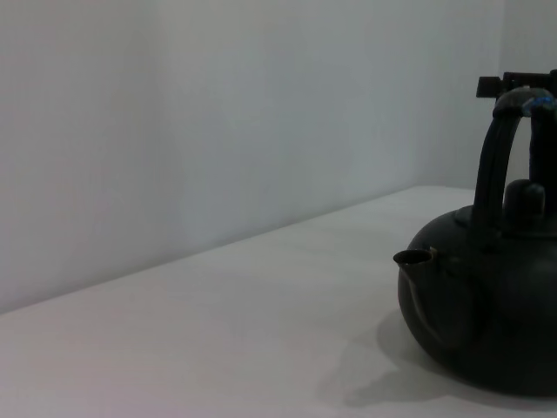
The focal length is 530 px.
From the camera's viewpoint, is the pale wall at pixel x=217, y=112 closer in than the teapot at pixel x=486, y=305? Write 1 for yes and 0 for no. 0
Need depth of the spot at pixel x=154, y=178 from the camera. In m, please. I'd say 0.498 metres.
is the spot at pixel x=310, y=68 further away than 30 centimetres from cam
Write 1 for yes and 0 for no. 1
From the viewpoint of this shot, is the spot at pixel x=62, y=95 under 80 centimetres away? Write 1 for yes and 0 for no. 1
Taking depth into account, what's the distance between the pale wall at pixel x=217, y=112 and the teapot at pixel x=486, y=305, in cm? I'd say 34.0 centimetres.
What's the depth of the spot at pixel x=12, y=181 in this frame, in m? Maybe 0.410 metres.
